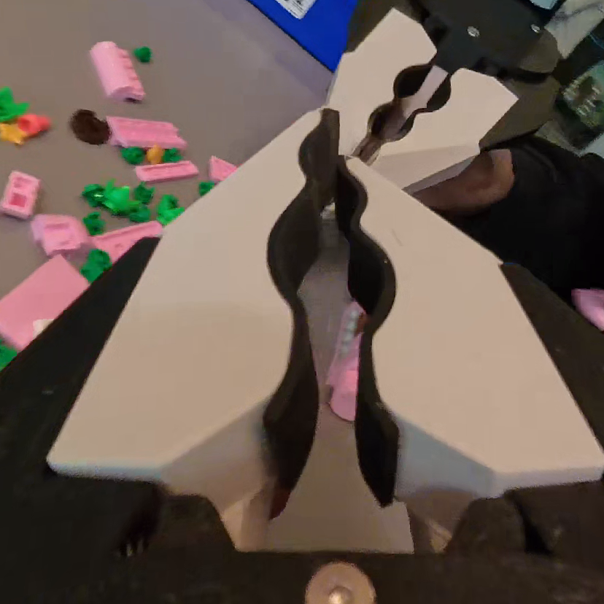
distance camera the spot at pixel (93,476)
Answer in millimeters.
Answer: 70mm from the camera.
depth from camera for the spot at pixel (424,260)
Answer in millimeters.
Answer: The depth is 94mm.
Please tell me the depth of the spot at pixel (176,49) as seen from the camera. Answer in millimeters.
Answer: It's about 326mm away.
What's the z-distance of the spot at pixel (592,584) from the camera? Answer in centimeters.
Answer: Approximately 5.5cm.
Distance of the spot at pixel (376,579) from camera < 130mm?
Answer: Yes
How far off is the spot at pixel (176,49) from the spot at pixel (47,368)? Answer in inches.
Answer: I'd say 11.5in.
